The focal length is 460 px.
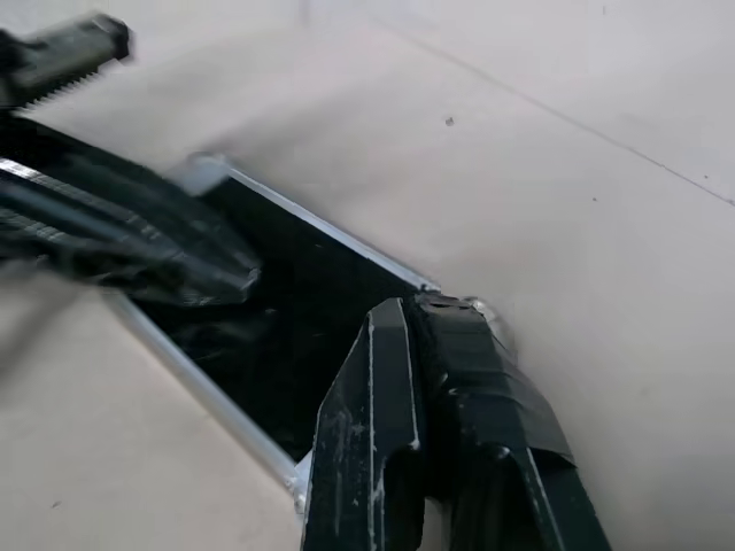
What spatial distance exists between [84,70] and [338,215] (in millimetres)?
84

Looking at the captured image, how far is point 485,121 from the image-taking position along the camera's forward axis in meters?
0.19

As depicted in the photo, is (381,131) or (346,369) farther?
(381,131)

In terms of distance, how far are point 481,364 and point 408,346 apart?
1.2 cm

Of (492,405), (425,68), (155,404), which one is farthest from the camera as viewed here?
(425,68)

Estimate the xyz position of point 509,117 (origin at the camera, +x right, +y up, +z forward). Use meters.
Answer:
(0.061, 0.066, 0.188)

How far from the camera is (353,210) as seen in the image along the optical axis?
149 millimetres

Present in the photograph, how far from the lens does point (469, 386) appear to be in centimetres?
6.1

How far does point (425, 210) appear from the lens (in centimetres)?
15.2

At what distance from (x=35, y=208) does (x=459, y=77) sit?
17.5cm

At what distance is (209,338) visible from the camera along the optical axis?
0.372ft

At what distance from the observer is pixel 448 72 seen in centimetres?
20.8

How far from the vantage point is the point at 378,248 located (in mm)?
137

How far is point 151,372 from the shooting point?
11.3 cm

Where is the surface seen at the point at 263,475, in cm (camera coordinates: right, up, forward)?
(-2.1, -4.3, 9.7)

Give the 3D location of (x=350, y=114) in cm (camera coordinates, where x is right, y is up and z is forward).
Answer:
(-0.5, 6.7, 18.9)

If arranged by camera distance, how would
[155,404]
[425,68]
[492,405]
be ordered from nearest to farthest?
[492,405] → [155,404] → [425,68]

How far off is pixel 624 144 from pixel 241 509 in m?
0.18

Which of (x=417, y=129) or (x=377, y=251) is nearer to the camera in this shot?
(x=377, y=251)

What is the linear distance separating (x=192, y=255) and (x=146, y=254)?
0.035 feet

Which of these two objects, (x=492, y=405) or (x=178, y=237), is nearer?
(x=492, y=405)

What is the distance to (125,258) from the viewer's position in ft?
0.36
